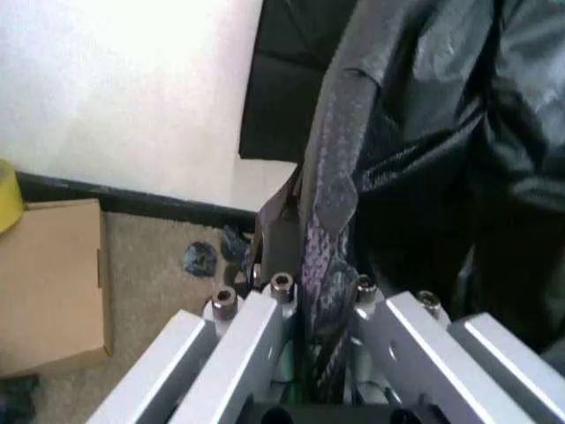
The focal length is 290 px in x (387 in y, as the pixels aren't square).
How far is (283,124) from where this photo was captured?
377 millimetres

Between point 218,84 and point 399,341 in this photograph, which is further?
point 218,84

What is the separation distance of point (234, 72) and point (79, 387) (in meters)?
0.399

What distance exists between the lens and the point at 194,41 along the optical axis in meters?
0.328

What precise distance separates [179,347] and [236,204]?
475mm

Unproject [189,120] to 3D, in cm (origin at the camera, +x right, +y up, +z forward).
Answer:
(-13.0, 10.1, 40.2)

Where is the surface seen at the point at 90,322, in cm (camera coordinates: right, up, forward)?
(-26.7, -11.2, 39.4)

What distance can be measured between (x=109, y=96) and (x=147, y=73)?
63 mm

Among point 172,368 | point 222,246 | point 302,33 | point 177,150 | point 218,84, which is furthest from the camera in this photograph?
point 222,246

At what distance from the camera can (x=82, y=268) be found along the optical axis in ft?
1.370

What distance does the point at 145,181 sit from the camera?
480 mm

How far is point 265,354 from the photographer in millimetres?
77

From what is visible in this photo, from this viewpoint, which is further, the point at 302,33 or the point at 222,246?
the point at 222,246

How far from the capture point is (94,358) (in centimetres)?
40.5

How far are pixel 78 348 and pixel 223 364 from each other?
42.0cm

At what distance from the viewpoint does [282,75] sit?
1.104ft

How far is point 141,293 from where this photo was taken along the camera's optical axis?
0.486m

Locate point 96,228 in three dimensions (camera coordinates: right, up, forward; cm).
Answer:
(-29.3, -1.5, 44.9)

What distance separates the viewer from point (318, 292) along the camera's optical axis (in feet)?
0.289

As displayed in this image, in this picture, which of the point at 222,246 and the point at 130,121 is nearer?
the point at 130,121

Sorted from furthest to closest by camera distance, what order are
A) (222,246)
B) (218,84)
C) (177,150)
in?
(222,246) > (177,150) > (218,84)

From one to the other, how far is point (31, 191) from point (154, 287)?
220 mm

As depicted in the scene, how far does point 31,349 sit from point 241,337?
0.435m
